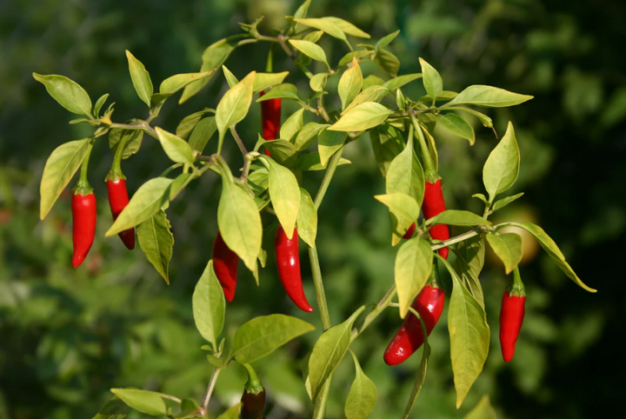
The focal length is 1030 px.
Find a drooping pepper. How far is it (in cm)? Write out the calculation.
Position in the image: (83, 215)
Opposite edges: (78, 266), (90, 142)
Apparent span = sqrt((90 - 78)**2 + (266 - 142)**2) = 125 px
Physical span ~ 8.3 cm
Depth = focal length * physical span / apparent span = 1030 * 8.3 / 125 = 68.4 cm
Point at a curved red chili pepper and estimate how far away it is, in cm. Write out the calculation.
Position in the image: (290, 267)
Opposite edges: (279, 224), (301, 309)
Apparent span = sqrt((301 - 279)**2 + (309 - 224)**2) = 88 px
Physical span ~ 5.6 cm
Depth = focal length * physical span / apparent span = 1030 * 5.6 / 88 = 65.5 cm
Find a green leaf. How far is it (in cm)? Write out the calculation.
Position in the image: (466, 336)
Opposite edges: (445, 260), (459, 406)
Apparent span = sqrt((459 - 445)**2 + (406 - 260)**2) = 147 px
Physical span ~ 8.6 cm
Depth = focal length * physical span / apparent span = 1030 * 8.6 / 147 = 60.3 cm
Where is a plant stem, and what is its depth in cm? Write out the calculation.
Position in the image: (319, 289)
Opposite edges: (311, 248), (327, 329)
Apparent span = sqrt((327 - 311)**2 + (329 - 248)**2) = 83 px
Physical span ~ 5.5 cm
Depth = focal length * physical span / apparent span = 1030 * 5.5 / 83 = 68.3 cm
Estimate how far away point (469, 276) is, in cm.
66.4
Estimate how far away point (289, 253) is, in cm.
65.8
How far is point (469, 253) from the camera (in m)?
0.673
